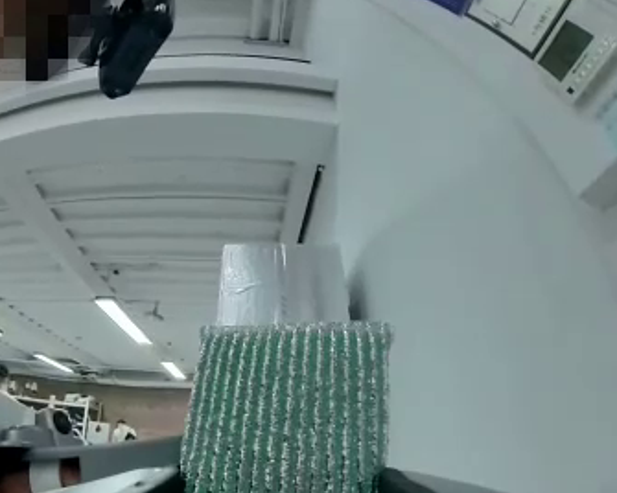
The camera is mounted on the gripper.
Determine the distance from point column 223, row 368 to the green scrubber at pixel column 288, row 479. [centimeters] Format: JSON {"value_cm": 4}
Give me the depth of point column 279, row 429. [centimeters] Format: JSON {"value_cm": 8}
Distance from camera to point column 326, row 227 minus distance to point column 223, row 368: what is it, in centimeters? Format: JSON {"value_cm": 129}
Which one is closer to the lens, point column 24, row 229 or the green scrubber at pixel column 288, row 479, in this image? Format: JSON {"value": "green scrubber at pixel column 288, row 479"}
Measure point column 72, row 177 to point column 256, row 87, straight line. [centimeters] Format: JSON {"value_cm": 128}
farther from camera: point column 146, row 135 than point column 72, row 177? Format: JSON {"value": false}
